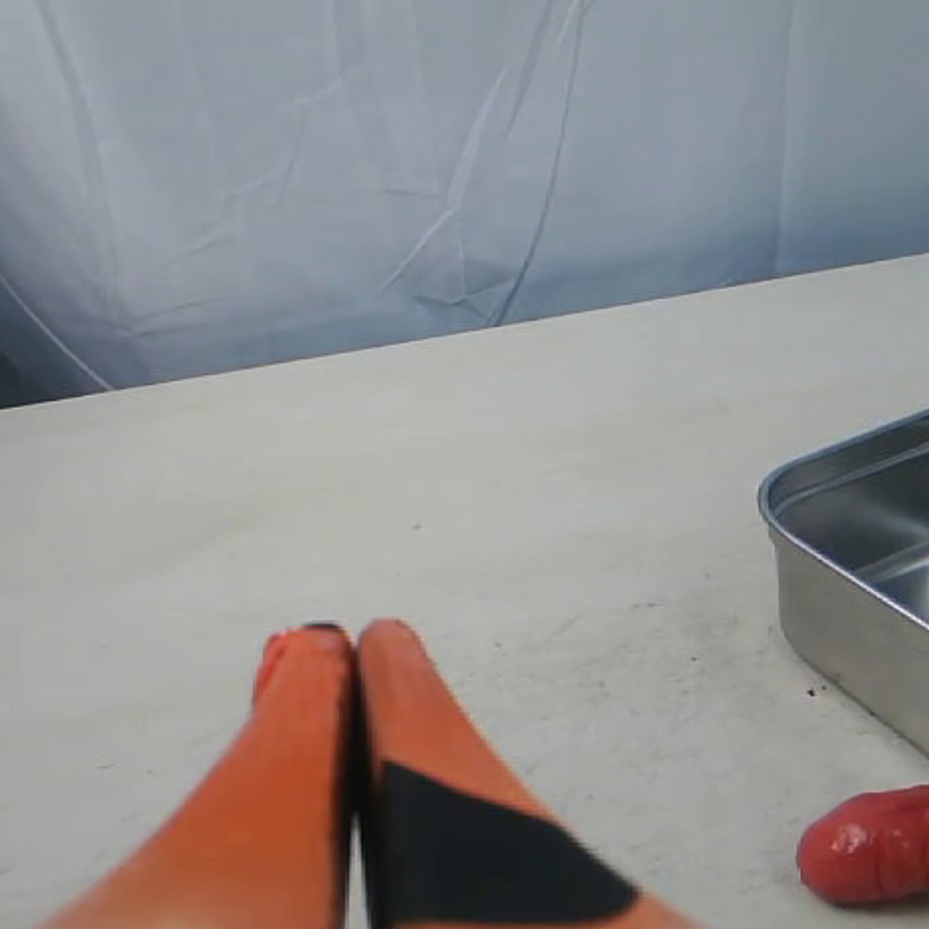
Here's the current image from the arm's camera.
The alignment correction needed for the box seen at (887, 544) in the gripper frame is 22.3 cm to the right and 11.4 cm down.
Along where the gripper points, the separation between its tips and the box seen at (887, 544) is 26.8 cm.
